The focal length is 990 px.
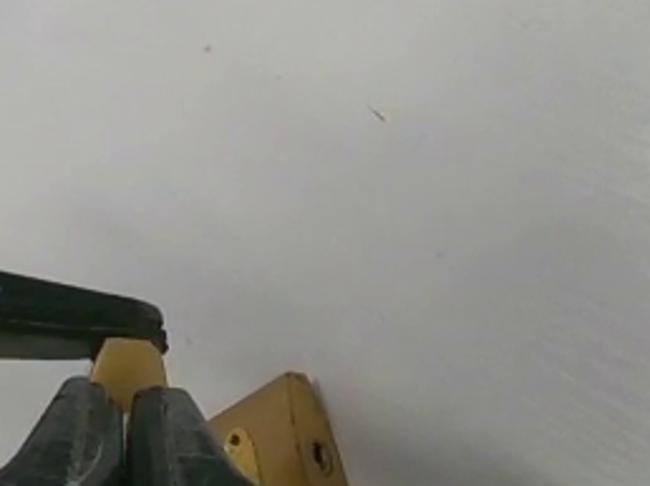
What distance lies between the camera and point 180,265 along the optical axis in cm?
35.3

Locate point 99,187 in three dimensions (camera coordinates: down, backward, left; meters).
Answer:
(-0.023, -0.396, 0.092)

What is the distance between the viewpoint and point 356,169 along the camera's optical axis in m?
0.305

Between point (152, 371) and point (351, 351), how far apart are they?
14.2 cm

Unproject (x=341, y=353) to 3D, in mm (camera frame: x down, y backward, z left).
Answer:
(33, -296, -4)

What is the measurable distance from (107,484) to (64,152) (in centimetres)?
34.0

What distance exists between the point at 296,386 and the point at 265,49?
0.120 meters

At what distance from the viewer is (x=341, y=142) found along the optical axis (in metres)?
0.311

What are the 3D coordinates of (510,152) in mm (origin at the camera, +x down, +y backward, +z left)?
(-23, -271, -47)

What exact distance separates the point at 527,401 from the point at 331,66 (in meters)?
0.125

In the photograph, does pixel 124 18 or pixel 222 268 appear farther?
pixel 124 18

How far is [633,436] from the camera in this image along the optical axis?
0.775 feet

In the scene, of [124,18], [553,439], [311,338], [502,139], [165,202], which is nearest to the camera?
[553,439]

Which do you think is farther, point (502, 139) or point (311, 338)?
point (311, 338)

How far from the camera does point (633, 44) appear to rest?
0.836ft

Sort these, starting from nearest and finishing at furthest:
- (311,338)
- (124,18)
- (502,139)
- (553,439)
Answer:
1. (553,439)
2. (502,139)
3. (311,338)
4. (124,18)

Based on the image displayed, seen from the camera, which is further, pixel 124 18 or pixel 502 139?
pixel 124 18

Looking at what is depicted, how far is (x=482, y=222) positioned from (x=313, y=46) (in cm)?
9.2

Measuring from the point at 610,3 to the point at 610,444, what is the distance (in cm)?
10.7

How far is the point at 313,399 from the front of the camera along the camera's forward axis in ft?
0.967

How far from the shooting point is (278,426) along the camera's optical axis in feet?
0.940

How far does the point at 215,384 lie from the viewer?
328 millimetres

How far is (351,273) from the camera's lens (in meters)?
0.299
